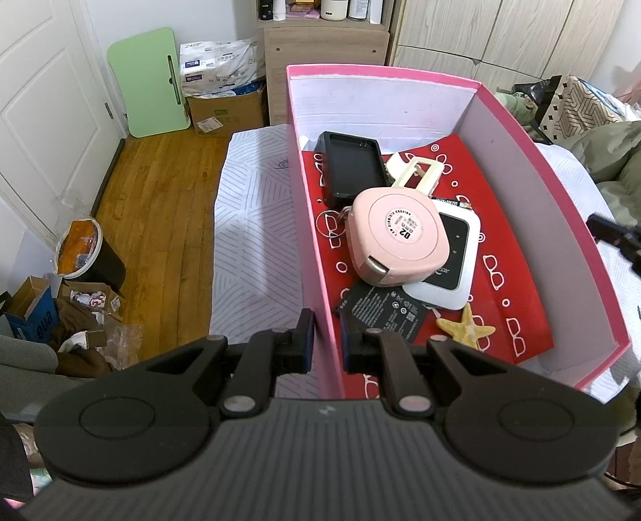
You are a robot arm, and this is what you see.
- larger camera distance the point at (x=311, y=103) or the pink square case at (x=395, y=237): The point at (x=311, y=103)
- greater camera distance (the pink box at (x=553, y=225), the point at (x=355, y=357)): The pink box at (x=553, y=225)
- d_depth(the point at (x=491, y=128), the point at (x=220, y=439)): 20.0 cm
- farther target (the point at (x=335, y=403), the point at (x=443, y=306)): The point at (x=443, y=306)
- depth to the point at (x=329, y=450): 4.7 cm
